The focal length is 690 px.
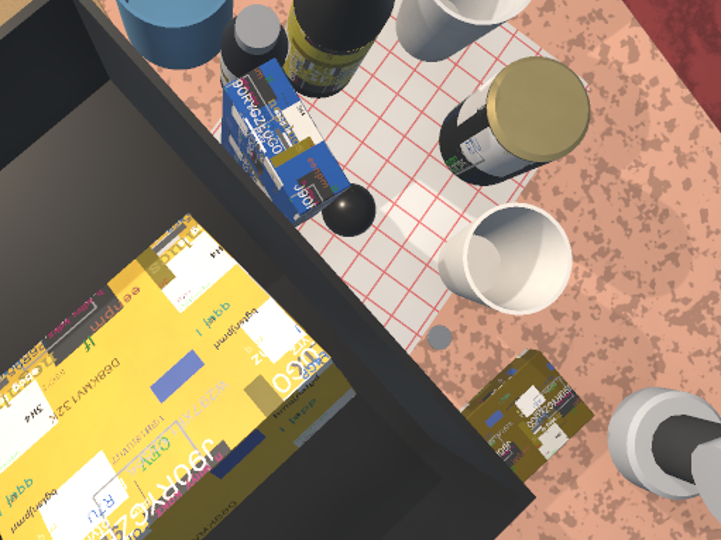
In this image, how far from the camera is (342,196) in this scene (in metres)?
0.532

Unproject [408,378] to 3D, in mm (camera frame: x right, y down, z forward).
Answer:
(28, 66, 430)

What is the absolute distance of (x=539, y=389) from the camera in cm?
57.3

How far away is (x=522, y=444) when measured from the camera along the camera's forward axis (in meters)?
0.568

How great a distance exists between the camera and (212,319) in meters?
0.444

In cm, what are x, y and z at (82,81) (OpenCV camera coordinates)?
(-20.7, -14.1, 49.4)

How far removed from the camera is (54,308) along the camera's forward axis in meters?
0.517

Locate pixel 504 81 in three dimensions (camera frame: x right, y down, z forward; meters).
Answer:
(0.097, -0.129, 0.486)

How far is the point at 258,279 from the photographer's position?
0.552 m

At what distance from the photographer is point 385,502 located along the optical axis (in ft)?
1.754

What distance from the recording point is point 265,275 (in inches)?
21.79

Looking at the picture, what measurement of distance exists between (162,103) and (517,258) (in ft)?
1.006

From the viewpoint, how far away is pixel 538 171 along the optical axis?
1.996ft

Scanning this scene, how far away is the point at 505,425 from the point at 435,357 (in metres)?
0.074
